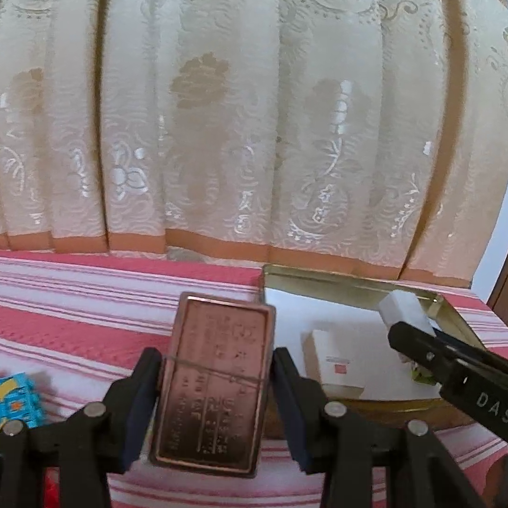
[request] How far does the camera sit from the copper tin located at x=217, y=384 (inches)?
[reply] 4.1 inches.
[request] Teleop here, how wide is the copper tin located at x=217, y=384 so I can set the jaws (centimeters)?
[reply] 4.0 centimeters.
